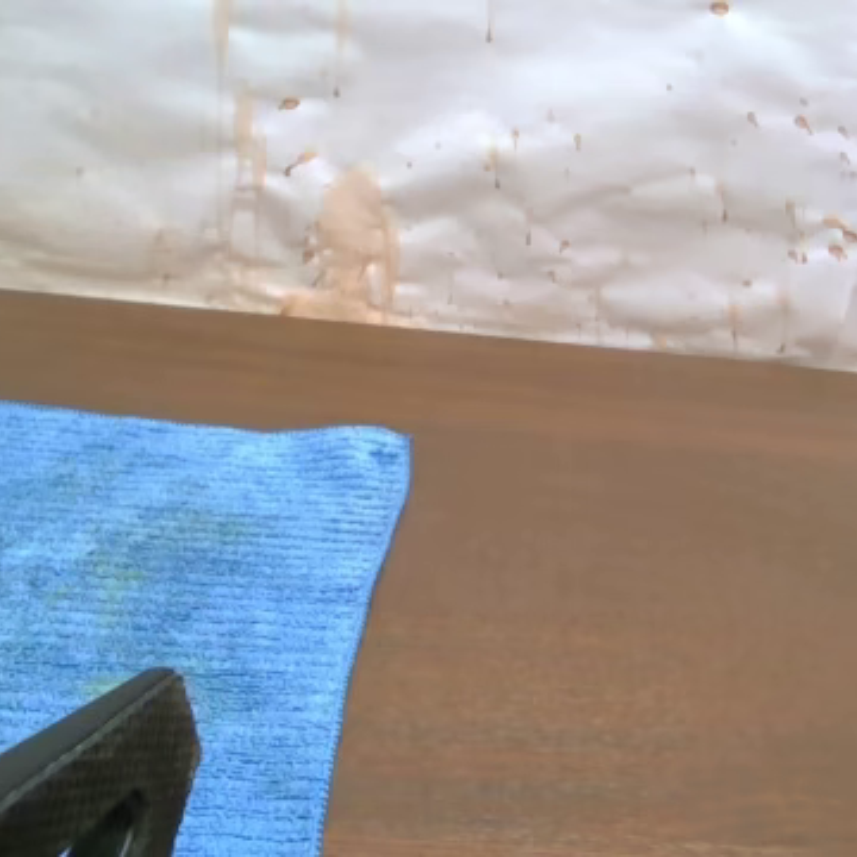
Query: What is the fingertip distance to the cloth located at (x=27, y=551)?
Result: 33.8 cm
